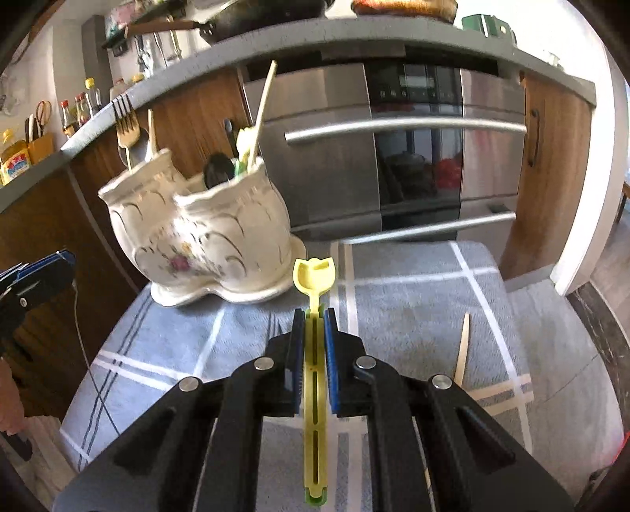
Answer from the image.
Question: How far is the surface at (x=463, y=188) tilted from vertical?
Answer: About 1°.

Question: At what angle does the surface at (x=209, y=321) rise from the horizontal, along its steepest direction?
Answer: About 0°.

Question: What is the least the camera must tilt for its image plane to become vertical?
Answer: About 38°.

